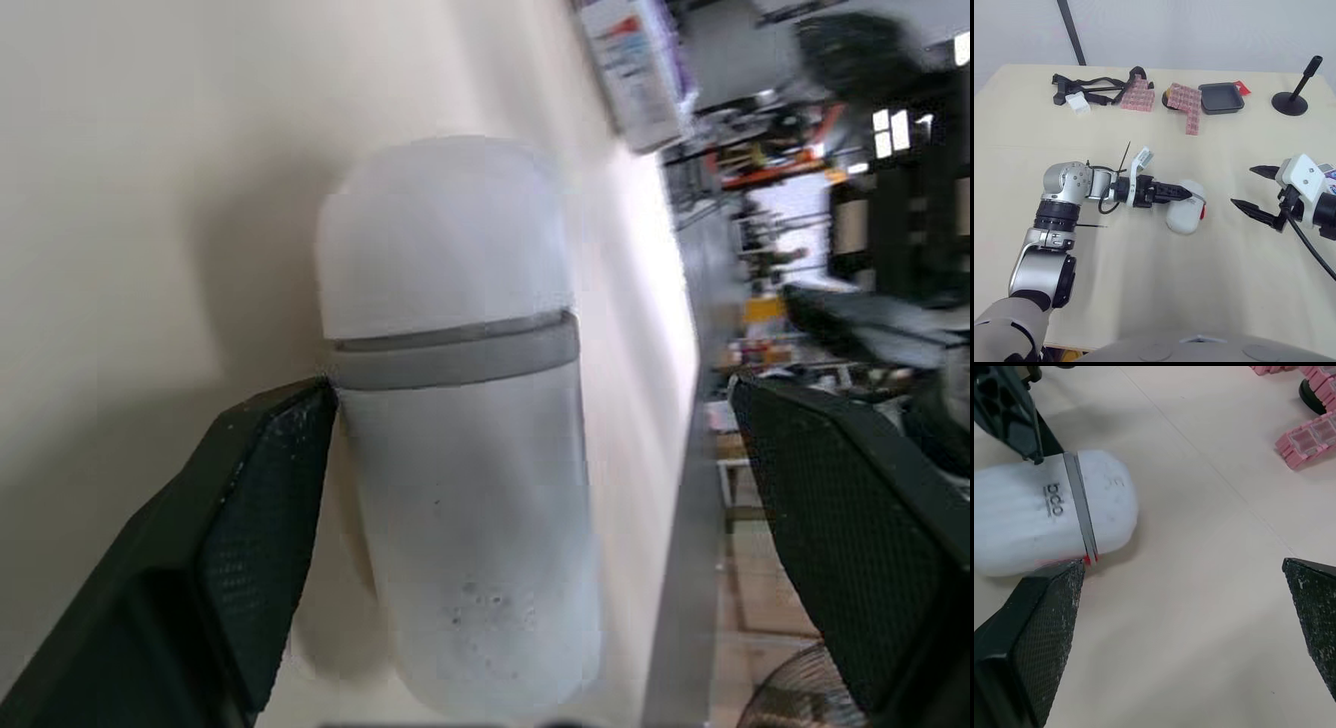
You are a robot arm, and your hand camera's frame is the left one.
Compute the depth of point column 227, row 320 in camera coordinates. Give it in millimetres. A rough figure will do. 103
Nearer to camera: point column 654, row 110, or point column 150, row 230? point column 150, row 230
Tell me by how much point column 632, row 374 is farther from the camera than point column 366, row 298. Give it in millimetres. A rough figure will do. 261
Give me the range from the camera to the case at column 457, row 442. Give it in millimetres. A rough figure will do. 88
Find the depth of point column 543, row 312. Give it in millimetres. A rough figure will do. 93
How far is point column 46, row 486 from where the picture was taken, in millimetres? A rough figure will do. 74
